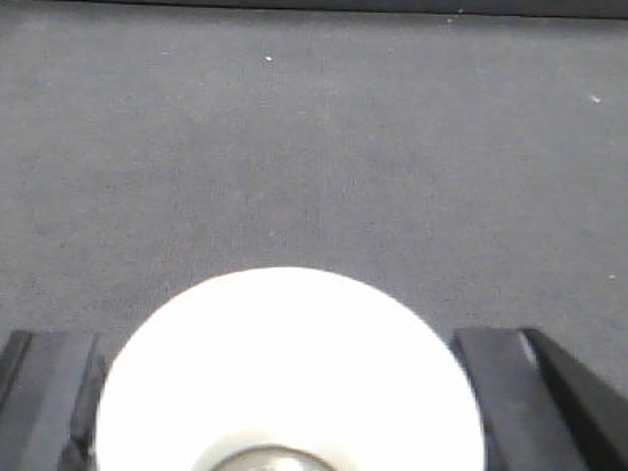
- what is distance of pixel (493, 408) to the camera
a) 9.6 centimetres
b) 4.8 centimetres
- a) 9.6 centimetres
- The white valve at (290, 404) or pixel (617, 403), farther from camera?
a) the white valve at (290, 404)
b) pixel (617, 403)
- a) the white valve at (290, 404)
- Could you estimate how far pixel (189, 264) is from the camera?
a) 35.1 centimetres
b) 23.0 centimetres
c) 53.4 centimetres
- c) 53.4 centimetres
